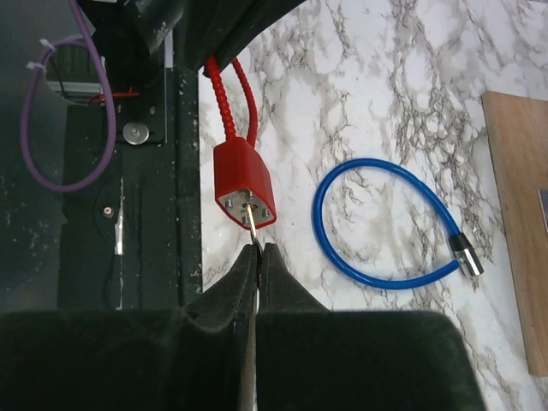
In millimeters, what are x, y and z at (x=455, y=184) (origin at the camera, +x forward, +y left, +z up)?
(510, -273, 35)

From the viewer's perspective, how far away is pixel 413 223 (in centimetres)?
47.6

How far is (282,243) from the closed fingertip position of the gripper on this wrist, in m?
0.28

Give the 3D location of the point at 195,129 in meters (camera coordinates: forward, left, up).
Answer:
(0.448, 0.108, 0.103)

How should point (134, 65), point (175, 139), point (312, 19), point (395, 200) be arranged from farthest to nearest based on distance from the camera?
1. point (312, 19)
2. point (395, 200)
3. point (175, 139)
4. point (134, 65)

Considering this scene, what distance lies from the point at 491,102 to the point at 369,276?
381 millimetres

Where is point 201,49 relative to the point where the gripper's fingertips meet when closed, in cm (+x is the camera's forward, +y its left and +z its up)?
(1.2, 3.0, 9.6)

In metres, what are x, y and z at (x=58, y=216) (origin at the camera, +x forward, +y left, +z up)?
(0.368, 0.241, -0.010)

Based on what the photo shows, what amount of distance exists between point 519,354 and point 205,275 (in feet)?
1.47

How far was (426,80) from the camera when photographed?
549 millimetres

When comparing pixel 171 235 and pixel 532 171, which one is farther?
pixel 532 171

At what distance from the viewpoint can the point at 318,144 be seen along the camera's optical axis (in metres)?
0.47

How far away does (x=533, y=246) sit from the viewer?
1.643 ft

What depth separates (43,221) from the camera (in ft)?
1.19

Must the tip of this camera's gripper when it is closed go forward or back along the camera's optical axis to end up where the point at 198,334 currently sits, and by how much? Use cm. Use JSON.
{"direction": "back", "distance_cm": 10.8}

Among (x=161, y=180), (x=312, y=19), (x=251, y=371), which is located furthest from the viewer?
(x=312, y=19)

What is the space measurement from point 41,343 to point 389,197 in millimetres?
481

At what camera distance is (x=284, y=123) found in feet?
1.53

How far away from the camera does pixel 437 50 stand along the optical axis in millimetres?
571

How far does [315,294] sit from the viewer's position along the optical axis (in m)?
0.42

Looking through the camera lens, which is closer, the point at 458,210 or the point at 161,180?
the point at 161,180

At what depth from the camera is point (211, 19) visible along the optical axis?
0.15m

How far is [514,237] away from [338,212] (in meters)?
0.28

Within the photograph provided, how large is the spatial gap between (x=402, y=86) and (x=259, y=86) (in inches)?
9.22

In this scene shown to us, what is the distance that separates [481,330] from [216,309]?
19.89 inches

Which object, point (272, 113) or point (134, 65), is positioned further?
point (272, 113)

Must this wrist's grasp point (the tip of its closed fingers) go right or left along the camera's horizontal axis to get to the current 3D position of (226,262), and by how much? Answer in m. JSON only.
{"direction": "left", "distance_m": 0.053}
